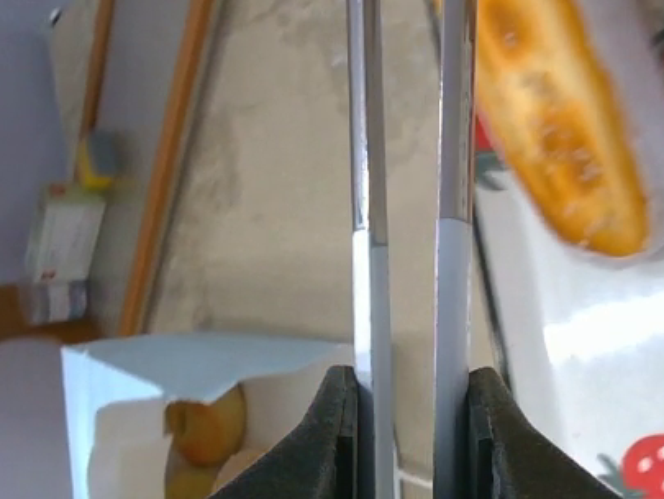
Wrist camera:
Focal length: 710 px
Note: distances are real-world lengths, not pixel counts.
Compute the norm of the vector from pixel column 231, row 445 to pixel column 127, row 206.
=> 28 centimetres
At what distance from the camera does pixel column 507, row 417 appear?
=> 11 centimetres
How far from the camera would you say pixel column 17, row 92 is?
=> 89 centimetres
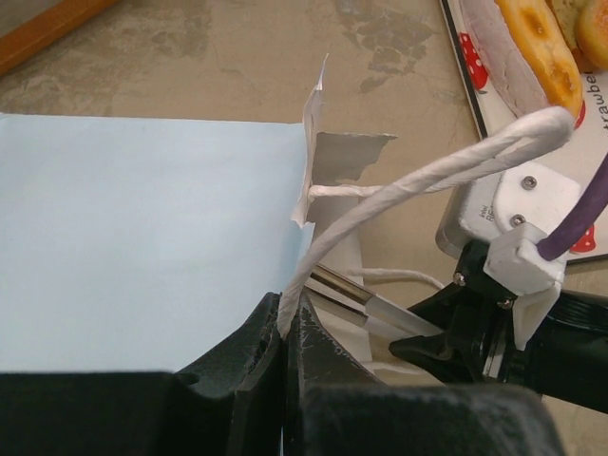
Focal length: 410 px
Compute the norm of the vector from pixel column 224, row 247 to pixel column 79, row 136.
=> 14 centimetres
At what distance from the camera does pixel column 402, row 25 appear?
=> 42 centimetres
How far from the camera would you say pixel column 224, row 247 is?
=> 30 centimetres
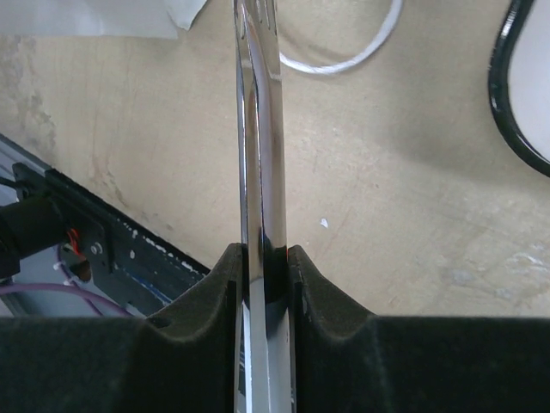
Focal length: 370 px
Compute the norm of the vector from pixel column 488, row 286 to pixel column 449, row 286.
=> 2 centimetres
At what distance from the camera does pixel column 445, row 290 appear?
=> 20 centimetres
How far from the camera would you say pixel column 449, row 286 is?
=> 20 centimetres
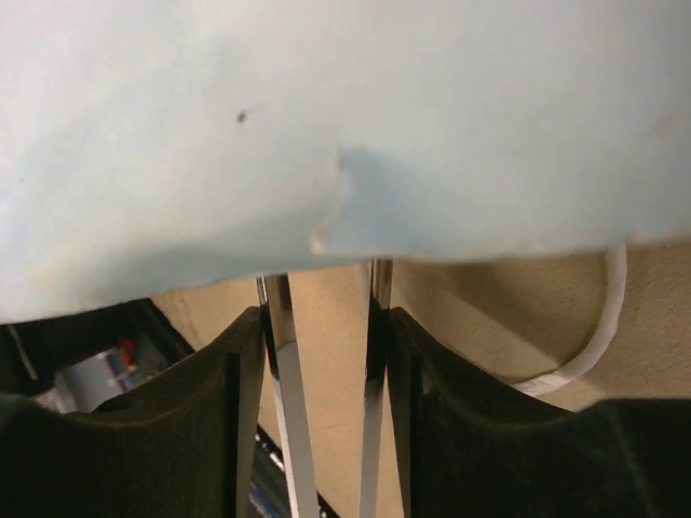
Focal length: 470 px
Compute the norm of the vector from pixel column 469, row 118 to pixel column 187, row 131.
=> 8 centimetres
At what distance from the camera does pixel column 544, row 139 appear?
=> 10 centimetres
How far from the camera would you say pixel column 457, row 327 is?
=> 16 centimetres
